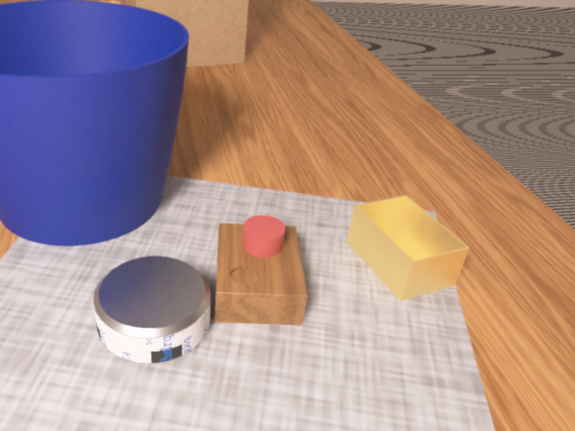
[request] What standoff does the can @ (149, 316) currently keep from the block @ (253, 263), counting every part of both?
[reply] 0.4 cm.
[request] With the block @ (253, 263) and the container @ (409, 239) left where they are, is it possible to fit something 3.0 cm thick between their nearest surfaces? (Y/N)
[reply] Y.
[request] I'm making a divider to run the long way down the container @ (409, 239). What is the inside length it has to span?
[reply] 8.1 cm.
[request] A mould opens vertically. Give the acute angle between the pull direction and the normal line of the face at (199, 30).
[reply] 90 degrees.
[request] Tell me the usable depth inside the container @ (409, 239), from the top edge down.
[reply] 4.1 cm.
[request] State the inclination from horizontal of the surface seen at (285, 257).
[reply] 0 degrees.
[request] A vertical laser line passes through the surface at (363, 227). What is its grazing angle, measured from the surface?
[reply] 0 degrees.
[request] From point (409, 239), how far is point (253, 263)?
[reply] 17.5 cm.
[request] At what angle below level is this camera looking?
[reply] 34 degrees.
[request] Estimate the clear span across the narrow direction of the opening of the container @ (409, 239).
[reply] 5.5 cm.
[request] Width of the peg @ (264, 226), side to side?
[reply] 3.4 cm.
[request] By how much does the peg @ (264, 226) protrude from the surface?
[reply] 1.8 cm.
